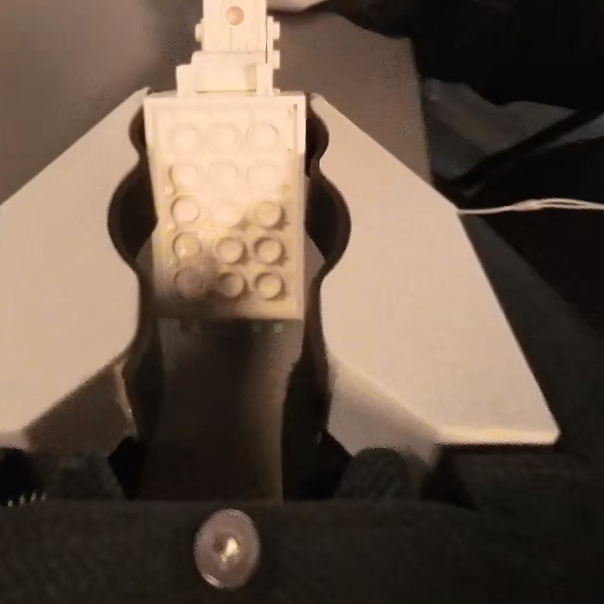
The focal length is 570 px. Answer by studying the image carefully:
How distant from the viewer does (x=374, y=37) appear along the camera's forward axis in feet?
1.093

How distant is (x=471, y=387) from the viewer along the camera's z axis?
0.247 ft

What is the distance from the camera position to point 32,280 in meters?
0.079

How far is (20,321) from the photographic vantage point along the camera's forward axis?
75 mm

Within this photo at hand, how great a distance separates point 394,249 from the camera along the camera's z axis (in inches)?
3.57

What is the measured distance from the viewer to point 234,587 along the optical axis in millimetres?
57

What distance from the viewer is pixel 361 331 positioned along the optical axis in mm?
79

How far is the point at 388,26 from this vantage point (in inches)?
13.14

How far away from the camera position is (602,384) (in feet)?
0.256
